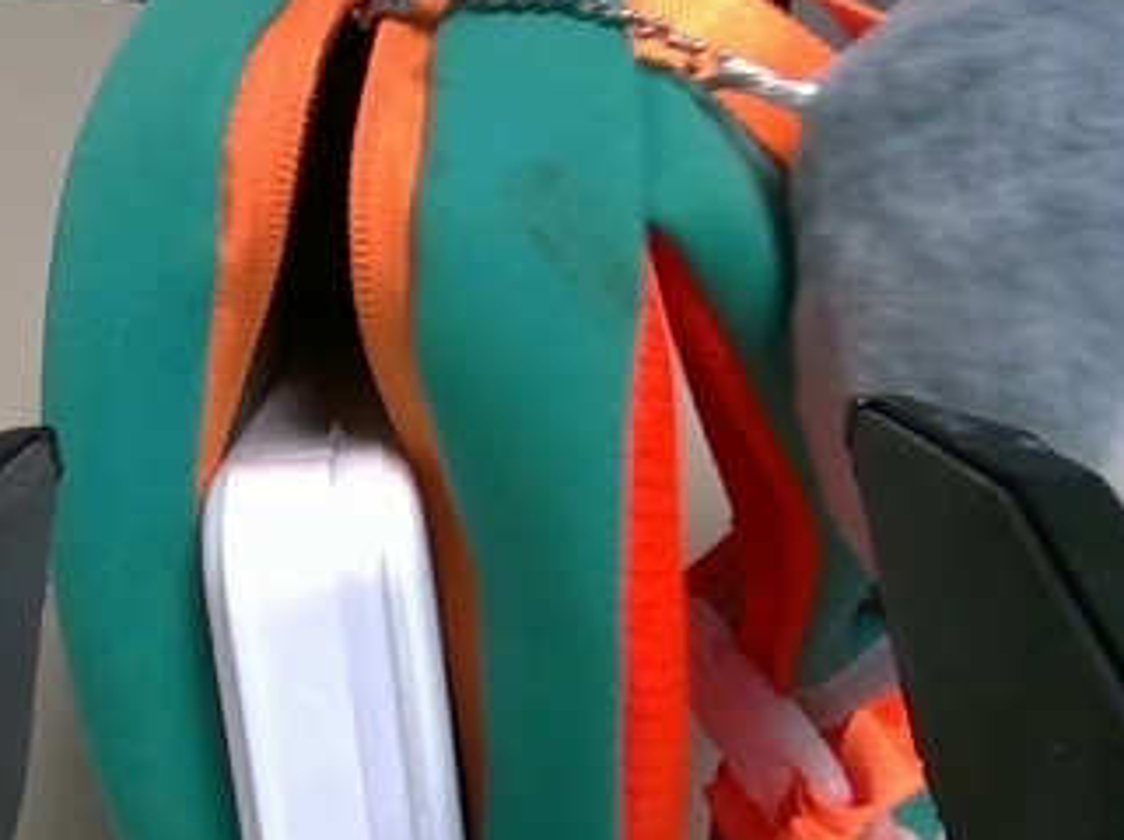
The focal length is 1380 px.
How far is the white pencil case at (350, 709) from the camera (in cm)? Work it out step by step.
True span ≈ 2.7 cm
Endpoints: (225, 727), (446, 696)
Span in pixels = √((446 − 225)² + (727 − 696)²) = 223 px
Distance from the camera = focal length × true span ÷ span in pixels = 1380 × 2.7 ÷ 223 = 16.7 cm
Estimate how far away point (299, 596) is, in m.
0.16
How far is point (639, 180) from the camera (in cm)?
16.6
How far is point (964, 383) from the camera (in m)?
0.15
